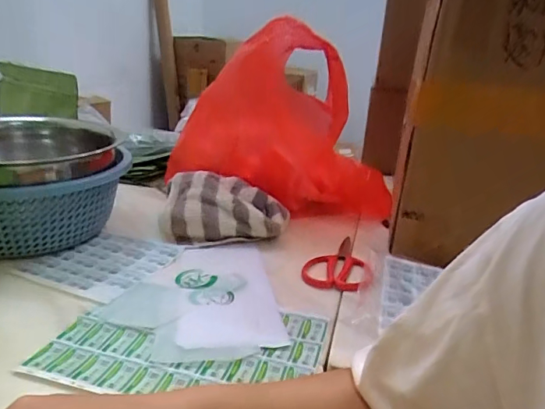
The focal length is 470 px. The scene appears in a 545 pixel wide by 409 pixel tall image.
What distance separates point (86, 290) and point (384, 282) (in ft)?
1.230

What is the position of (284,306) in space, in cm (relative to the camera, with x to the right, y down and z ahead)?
(1.4, 12.6, 58.0)

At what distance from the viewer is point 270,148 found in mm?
857

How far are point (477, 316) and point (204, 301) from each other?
0.364 m

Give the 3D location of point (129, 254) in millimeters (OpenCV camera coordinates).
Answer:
(-205, 72, 674)

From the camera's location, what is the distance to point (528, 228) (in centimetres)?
25.4

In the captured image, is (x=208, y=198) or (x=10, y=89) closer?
(x=208, y=198)

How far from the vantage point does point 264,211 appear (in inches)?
29.50

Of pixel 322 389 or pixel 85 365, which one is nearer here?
pixel 322 389

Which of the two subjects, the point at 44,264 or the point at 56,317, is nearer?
the point at 56,317

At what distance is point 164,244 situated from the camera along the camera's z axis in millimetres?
702

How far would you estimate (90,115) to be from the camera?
1560mm

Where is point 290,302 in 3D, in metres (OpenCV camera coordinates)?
(0.023, 0.123, 0.592)

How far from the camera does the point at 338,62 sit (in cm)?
74.8

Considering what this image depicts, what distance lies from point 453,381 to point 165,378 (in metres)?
0.270

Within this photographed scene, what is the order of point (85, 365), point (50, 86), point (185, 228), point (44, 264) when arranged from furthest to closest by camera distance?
1. point (50, 86)
2. point (185, 228)
3. point (44, 264)
4. point (85, 365)

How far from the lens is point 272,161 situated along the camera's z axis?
852mm

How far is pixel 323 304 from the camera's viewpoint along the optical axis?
60.1 centimetres

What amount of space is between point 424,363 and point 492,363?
0.147 feet

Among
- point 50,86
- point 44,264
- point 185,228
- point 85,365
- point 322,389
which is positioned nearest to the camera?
point 322,389

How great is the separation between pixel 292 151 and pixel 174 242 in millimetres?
275

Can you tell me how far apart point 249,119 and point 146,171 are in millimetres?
264

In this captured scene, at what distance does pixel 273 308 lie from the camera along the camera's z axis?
1.866 ft
